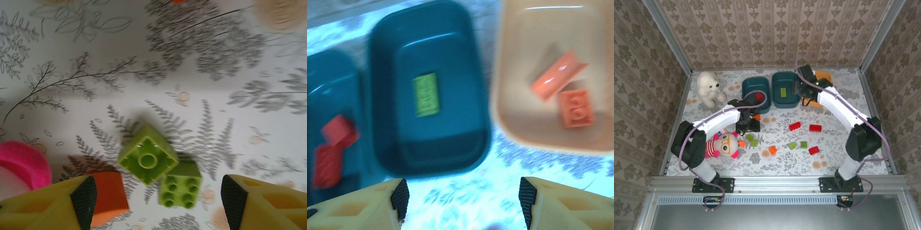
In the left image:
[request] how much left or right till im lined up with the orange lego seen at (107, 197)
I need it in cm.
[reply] 3.7 left
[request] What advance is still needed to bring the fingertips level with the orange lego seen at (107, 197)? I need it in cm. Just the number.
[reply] 2.9
